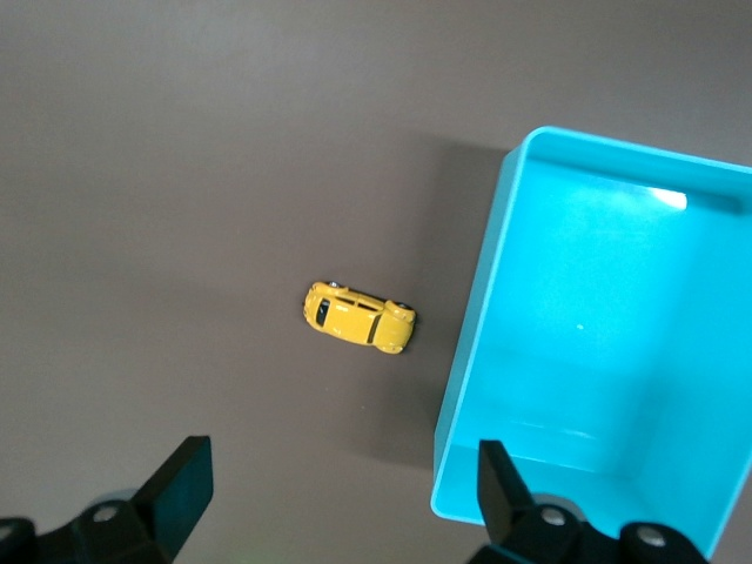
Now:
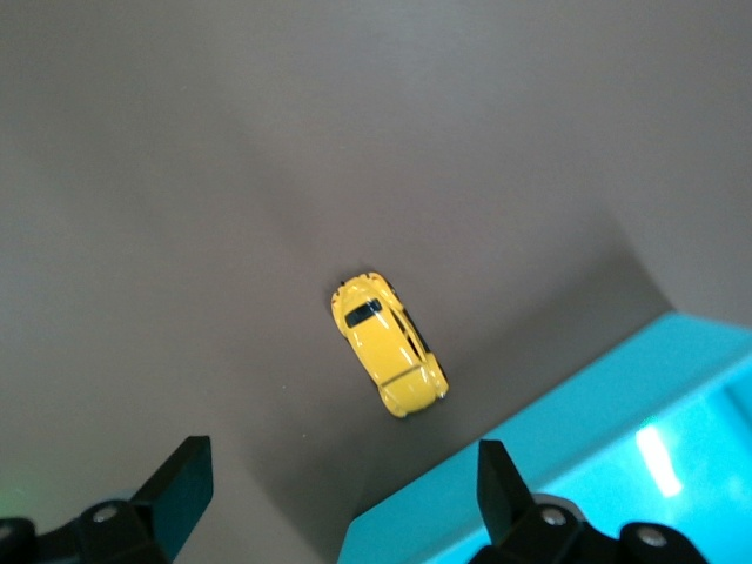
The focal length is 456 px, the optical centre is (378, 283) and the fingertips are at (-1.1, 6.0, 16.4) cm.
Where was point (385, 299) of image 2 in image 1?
[330, 293]
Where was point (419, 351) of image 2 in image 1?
[375, 306]
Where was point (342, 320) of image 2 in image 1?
[317, 324]
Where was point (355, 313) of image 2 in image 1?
[319, 315]
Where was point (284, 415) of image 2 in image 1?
[341, 403]
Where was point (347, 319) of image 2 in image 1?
[318, 322]
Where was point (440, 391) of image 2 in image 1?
[408, 318]
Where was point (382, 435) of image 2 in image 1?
[403, 368]
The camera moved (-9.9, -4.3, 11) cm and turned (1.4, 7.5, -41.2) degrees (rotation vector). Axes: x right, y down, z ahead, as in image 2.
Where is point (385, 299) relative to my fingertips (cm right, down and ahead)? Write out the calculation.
Match in image 1: (330, 293)
Lens distortion: small
Without the rotation = (330, 293) rotated by (-1.4, -7.5, 41.2) degrees = (275, 248)
Disparity in x = 275 − 385 = -110 px
Pixels from centre = 275 − 378 = -103 px
Depth = (focal length × move right − pixels from centre × move ahead) / disparity = (456 × (-9.9) − (-103) × 11) / (-110) = (-4514.4 − (-1133)) / (-110) = -3381.4 / (-110) = 30.7 cm
Right of the camera = (x − centre x) × depth / focal length = (385 − 378) × 30.7 / 456 = 0.5 cm
Down from the camera = (y − centre y) × depth / focal length = (299 − 283) × 30.7 / 456 = 1.1 cm
Offset = (right, down, depth) − fingertips = (0.5, 1.1, 30.7) − (-1.1, 6.0, 16.4) = (1.6, -4.9, 14.3) cm
Between the fingers? no
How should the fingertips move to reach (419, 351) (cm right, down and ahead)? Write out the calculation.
Match in image 1: (375, 306)
Lens distortion: small
Without the rotation = (375, 306) rotated by (-1.4, -7.5, 41.2) degrees = (301, 288)
Disparity in x = 301 − 419 = -118 px
Pixels from centre = 301 − 378 = -77 px
Depth = (focal length × move right − pixels from centre × move ahead) / disparity = (456 × (-9.9) − (-77) × 11) / (-118) = (-4514.4 − (-847)) / (-118) = -3667.4 / (-118) = 31.1 cm
Right of the camera = (x − centre x) × depth / focal length = (419 − 378) × 31.1 / 456 = 2.8 cm
Down from the camera = (y − centre y) × depth / focal length = (351 − 283) × 31.1 / 456 = 4.6 cm
Offset = (right, down, depth) − fingertips = (2.8, 4.6, 31.1) − (-1.1, 6.0, 16.4) = (3.9, -1.4, 14.7) cm
Between the fingers? no
